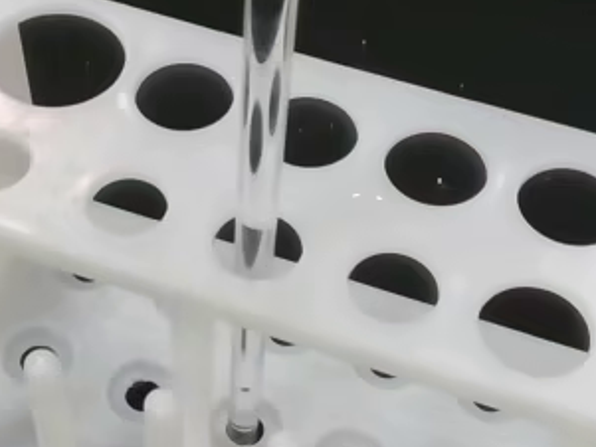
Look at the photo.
[INFO] 3D dist point (369, 161) to point (539, 358) (centimeters): 5.4
[INFO] lens-to-point (36, 133) distance (centimeters): 25.5
[INFO] farther of point (292, 317) and point (337, 95): point (337, 95)
[INFO] point (185, 196) distance to camera (centimeters): 24.8
[INFO] point (369, 161) distance from viewpoint (centimeters): 25.7
[INFO] camera range to point (539, 358) (centimeters): 23.8
